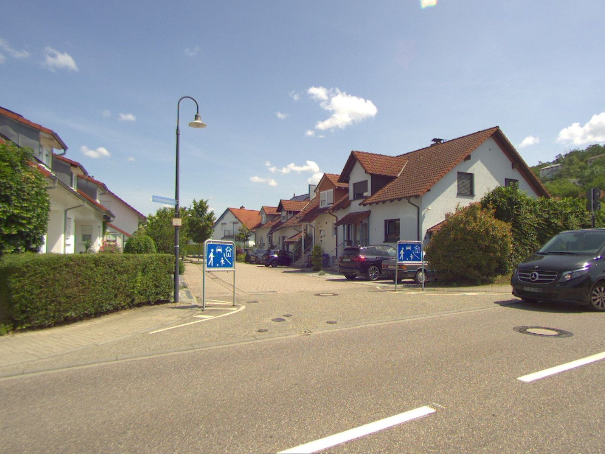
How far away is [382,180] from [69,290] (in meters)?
20.7

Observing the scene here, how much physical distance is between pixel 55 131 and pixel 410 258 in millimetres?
13308

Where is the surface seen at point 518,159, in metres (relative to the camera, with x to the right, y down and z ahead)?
(13.61, -4.08, 23.64)

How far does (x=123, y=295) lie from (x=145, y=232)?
18.0 meters

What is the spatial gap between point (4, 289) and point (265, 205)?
147 ft

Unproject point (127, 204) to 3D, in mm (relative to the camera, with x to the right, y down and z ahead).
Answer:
(-16218, -1991, 34477)

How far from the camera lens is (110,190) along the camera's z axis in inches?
1329

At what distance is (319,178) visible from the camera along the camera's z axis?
3217 centimetres

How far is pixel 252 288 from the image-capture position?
44.6ft

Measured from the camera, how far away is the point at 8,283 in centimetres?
603

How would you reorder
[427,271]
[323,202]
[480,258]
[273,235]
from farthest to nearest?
[273,235], [323,202], [427,271], [480,258]

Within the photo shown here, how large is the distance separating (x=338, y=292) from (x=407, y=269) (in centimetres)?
499

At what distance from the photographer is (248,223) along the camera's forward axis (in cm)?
5993

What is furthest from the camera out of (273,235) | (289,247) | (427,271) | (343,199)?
(273,235)

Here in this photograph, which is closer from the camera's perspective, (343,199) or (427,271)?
(427,271)

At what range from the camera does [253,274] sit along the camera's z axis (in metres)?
20.7

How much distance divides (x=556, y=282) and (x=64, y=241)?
1902 cm

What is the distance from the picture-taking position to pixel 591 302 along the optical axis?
8268 millimetres

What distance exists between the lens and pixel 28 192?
677 centimetres

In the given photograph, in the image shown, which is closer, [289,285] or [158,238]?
[289,285]

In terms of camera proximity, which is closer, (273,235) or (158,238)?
(158,238)

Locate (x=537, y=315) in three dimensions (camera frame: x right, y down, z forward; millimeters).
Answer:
(4640, 1687, 7391)

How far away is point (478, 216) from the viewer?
13.8 meters
